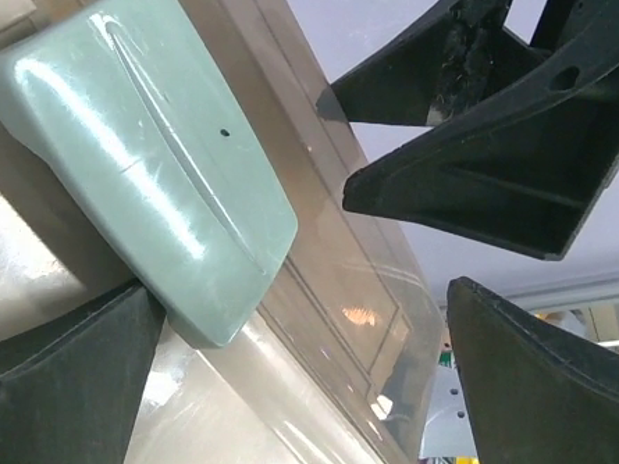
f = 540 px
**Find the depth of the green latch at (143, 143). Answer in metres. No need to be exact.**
approximately 0.12 metres

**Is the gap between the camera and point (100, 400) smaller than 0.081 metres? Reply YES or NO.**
NO

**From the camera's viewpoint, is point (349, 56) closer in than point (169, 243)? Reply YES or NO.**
NO

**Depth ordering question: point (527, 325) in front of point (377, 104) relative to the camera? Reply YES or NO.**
YES

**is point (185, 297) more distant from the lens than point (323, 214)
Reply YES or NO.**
NO

